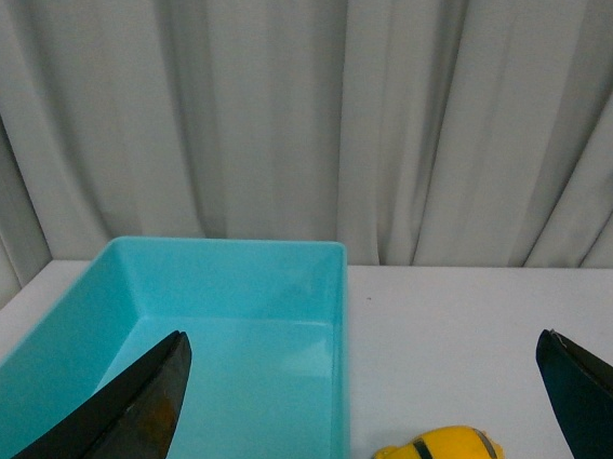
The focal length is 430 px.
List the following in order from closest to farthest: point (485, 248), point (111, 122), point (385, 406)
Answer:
point (385, 406), point (111, 122), point (485, 248)

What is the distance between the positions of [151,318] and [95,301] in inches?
3.48

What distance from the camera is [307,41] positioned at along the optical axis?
43.0 cm

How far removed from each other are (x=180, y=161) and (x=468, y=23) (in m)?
0.334

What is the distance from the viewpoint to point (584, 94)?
46.1 centimetres

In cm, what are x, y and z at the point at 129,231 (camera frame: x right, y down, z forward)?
(-23.5, 0.3, 57.9)

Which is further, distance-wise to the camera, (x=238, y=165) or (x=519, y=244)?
(x=519, y=244)

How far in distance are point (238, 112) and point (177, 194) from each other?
13.2 centimetres

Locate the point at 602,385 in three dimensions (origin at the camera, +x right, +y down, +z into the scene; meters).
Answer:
(0.055, 0.029, 0.077)

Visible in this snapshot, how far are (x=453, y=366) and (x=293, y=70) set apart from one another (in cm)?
34.2

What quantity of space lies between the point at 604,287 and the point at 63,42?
69.4 cm

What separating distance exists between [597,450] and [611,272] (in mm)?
606

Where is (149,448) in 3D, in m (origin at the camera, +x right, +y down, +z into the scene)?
(-0.030, 0.042, 0.081)

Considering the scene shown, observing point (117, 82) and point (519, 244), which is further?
point (519, 244)

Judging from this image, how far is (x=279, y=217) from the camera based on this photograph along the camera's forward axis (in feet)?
1.771

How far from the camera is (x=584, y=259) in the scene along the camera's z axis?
1.890ft

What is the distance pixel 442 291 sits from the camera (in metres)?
0.537

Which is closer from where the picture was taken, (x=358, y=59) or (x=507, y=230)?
(x=358, y=59)

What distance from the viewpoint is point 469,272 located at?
57.0cm

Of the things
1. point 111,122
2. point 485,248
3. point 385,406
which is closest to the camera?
point 385,406

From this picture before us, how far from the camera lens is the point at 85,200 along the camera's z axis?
0.546 m

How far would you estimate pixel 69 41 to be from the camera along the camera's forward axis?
45.1cm

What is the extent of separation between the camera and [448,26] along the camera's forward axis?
1.411 feet
